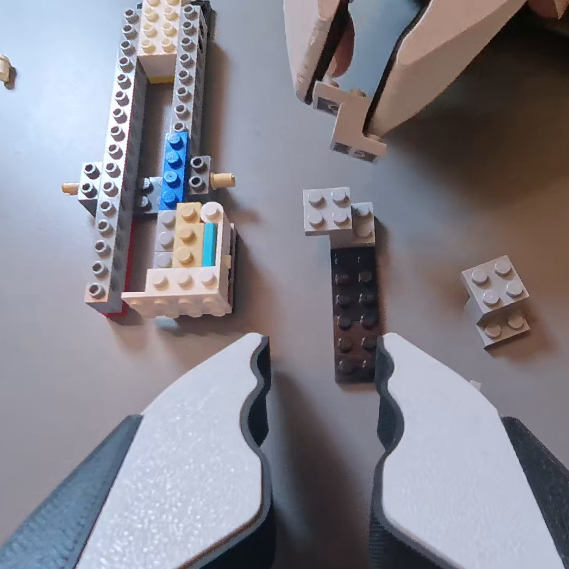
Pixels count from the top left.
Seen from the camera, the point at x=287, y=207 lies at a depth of eighteen centimetres.
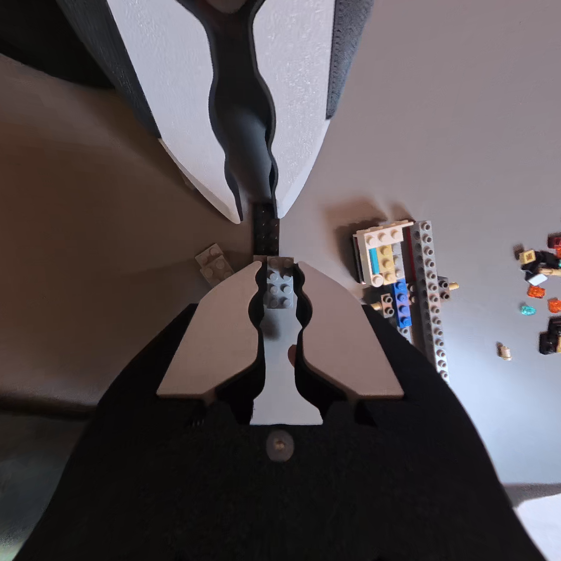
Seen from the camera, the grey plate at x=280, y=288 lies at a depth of fourteen centimetres.
